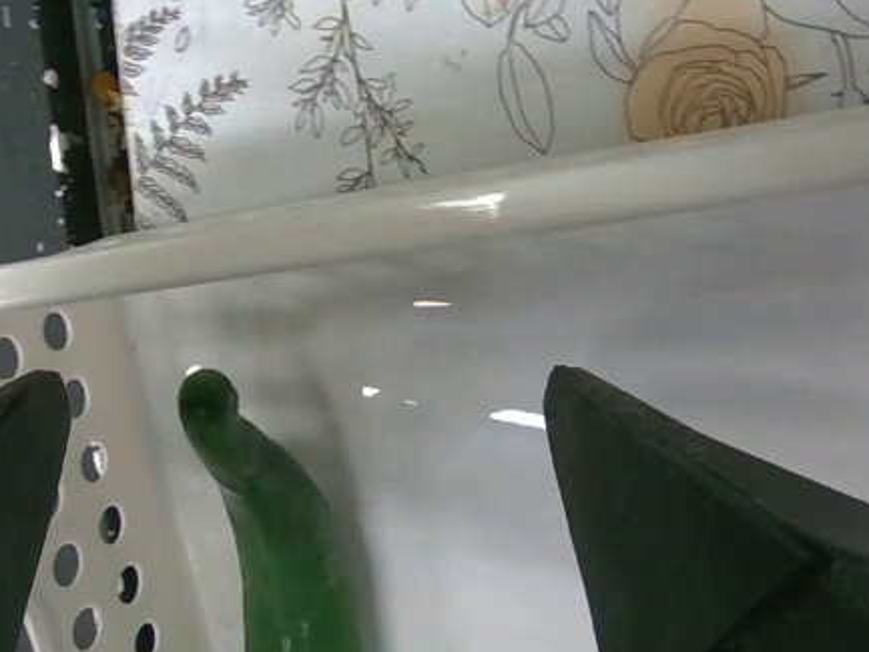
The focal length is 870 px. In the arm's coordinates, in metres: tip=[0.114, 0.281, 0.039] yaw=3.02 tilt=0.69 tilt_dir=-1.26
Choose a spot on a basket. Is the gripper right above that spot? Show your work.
Basket: at (386, 305)
Spot straight below the gripper: (359, 329)
Error right in the picture: about 0.005 m
Error up in the picture: about 0.006 m
Picture right, in the arm's axes = (cos(yaw), sin(yaw)) = (cos(3.02), sin(3.02)) = (-0.993, 0.121)
Picture up, in the arm's axes = (-sin(yaw), cos(yaw)) = (-0.121, -0.993)
Move = error right * picture right + error up * picture up = 0.005 * (-0.993, 0.121) + 0.006 * (-0.121, -0.993) = (-0.006, -0.005) m
Target = tip + move = (0.114, 0.281) + (-0.006, -0.005) = (0.108, 0.276) m
Distance to move = sqrt((-0.006)^2 + (-0.005)^2) = 0.008 m
Lined up (within 0.02 m)? 0.008 < 0.02, so yes
